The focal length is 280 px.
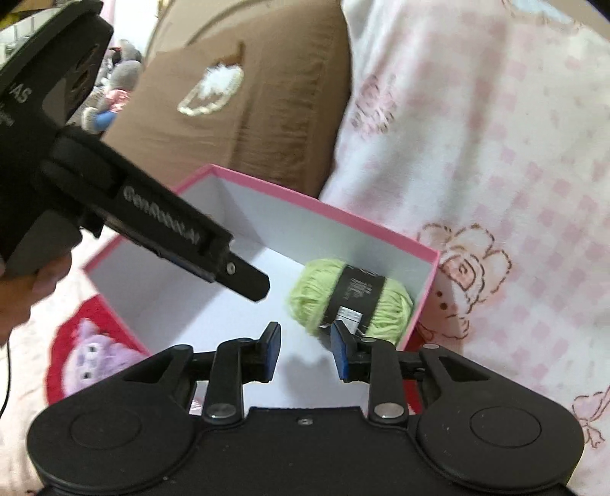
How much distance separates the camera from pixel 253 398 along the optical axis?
10.26 inches

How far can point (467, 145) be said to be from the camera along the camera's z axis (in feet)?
0.64

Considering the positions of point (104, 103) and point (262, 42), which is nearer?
point (262, 42)

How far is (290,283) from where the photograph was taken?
0.35 metres

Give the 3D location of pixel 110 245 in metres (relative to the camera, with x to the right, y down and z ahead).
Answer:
(-0.201, -0.024, 0.247)

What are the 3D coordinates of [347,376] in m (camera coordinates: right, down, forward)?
(0.015, 0.039, 0.098)

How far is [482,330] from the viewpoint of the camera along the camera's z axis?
230 mm

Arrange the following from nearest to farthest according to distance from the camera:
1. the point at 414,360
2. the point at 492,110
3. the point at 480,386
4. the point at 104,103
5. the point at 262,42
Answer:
the point at 480,386 → the point at 414,360 → the point at 492,110 → the point at 262,42 → the point at 104,103

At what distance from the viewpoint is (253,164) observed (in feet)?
1.10

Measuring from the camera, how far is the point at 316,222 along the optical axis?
0.952ft

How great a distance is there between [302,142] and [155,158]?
0.27 m

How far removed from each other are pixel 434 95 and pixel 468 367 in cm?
21.8

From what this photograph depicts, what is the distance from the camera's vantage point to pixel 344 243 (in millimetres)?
288

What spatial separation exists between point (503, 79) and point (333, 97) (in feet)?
0.64

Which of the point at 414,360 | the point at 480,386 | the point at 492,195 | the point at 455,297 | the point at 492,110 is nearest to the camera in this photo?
the point at 480,386

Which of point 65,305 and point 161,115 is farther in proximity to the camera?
point 161,115

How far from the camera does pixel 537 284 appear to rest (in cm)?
18.8

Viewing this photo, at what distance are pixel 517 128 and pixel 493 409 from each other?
0.718 feet

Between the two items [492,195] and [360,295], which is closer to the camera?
[492,195]

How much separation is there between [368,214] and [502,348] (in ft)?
0.64

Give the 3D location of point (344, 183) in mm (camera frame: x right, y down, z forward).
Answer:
(42, -91, 295)

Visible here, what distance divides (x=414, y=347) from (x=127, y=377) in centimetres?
27.8

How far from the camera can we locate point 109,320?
31.3 cm
